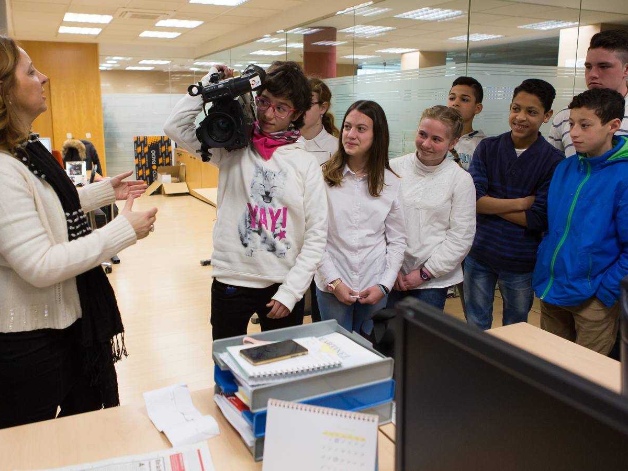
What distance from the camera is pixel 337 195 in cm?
205

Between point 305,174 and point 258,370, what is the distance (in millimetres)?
776

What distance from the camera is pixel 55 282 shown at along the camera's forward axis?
4.01ft

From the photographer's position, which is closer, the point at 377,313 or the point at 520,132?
the point at 377,313

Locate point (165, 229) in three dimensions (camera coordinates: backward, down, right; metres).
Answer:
(-6.80, -0.08, -1.93)

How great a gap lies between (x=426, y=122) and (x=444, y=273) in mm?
626

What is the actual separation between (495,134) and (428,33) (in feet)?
3.10

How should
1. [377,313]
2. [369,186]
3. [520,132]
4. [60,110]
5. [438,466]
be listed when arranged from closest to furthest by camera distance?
[438,466] < [377,313] < [369,186] < [520,132] < [60,110]

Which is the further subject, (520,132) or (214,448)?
(520,132)

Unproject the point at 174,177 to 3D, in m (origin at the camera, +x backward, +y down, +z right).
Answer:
(-10.51, -1.17, -2.79)

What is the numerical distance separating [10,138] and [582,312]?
2.09 meters

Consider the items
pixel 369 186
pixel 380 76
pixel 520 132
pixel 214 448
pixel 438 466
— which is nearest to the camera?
pixel 438 466

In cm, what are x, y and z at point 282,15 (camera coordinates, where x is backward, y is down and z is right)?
(-767, -318, -46)

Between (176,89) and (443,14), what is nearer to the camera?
(443,14)

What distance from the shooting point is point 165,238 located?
6.25 m

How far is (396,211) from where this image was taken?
210 cm

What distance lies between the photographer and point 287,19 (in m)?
7.53

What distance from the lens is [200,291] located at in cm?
425

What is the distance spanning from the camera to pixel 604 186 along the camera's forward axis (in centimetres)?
205

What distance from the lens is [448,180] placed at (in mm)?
2233

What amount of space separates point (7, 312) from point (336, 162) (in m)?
1.28

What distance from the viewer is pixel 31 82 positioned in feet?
4.16

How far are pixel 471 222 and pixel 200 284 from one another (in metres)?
2.78
